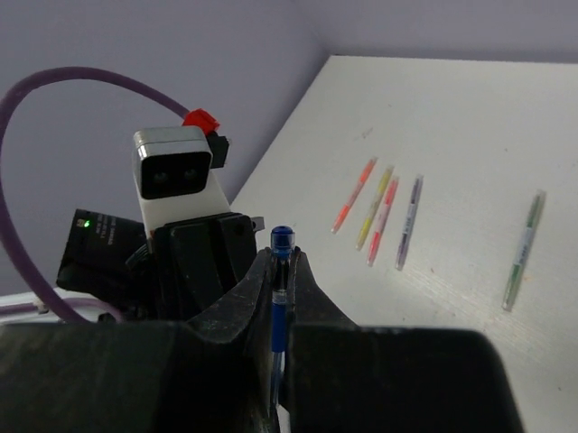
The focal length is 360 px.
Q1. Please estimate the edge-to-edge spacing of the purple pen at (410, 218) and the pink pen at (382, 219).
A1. 1.1 inches

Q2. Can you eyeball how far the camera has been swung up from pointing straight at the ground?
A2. 48°

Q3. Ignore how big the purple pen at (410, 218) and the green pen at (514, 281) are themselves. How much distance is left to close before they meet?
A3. 5.2 inches

